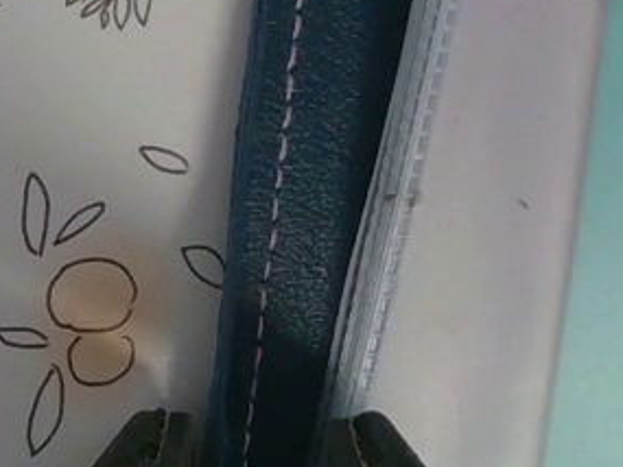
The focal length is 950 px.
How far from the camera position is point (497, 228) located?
0.101m

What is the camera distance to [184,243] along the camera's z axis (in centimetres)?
9.5

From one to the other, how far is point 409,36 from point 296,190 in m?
0.019

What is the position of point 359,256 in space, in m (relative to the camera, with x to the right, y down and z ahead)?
(0.005, 0.002, 0.099)

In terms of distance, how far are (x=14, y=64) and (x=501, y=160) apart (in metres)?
0.050

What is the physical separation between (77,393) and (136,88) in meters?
0.031

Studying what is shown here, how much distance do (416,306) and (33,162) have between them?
1.64 inches

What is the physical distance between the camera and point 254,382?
0.098m

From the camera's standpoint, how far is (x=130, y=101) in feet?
0.291

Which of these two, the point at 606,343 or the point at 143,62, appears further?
the point at 606,343

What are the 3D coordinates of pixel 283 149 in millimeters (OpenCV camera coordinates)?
(-3, -8, 94)

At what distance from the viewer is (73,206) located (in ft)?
0.291

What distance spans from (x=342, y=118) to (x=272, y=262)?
1.6 centimetres

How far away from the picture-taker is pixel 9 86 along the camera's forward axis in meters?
0.083

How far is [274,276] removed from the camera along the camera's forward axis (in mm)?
97

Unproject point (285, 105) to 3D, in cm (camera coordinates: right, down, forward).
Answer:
(-0.3, -1.3, 9.3)

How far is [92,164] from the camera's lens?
0.089m

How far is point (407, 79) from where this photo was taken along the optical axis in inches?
3.73

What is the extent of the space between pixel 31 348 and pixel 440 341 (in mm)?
42
